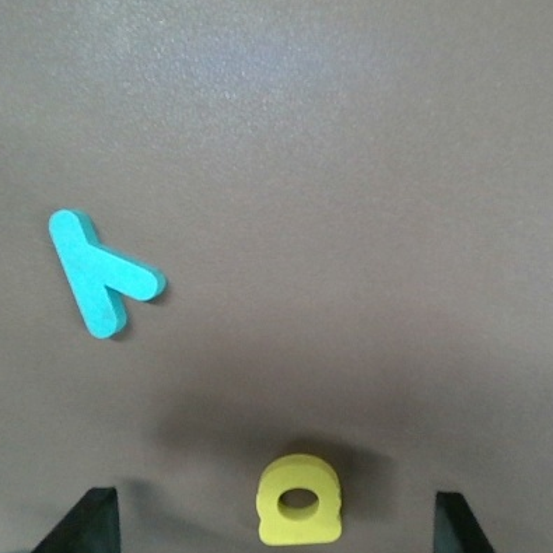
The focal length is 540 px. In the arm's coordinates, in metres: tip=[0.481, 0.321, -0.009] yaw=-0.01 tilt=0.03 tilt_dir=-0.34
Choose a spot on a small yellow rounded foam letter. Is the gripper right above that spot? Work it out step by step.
Small yellow rounded foam letter: at (287, 525)
Going straight down, the gripper lands at: (281, 504)
Offset right in the image ≈ 0.002 m
Offset up in the image ≈ -0.002 m
Image right, in the arm's axes = (cos(yaw), sin(yaw)) = (cos(-0.01), sin(-0.01)) = (1.000, -0.010)
Image up, in the arm's axes = (-sin(yaw), cos(yaw)) = (0.010, 1.000)
Move = offset right * image right + offset up * image up = 0.002 * (1.000, -0.010) + (-0.002) * (0.010, 1.000) = (0.002, -0.002) m
New position = tip + move = (0.481, 0.321) + (0.002, -0.002) = (0.483, 0.319) m
Distance to move = sqrt(0.002^2 + (-0.002)^2) = 0.003 m
Lined up (within 0.02 m)? 0.003 < 0.02, so yes
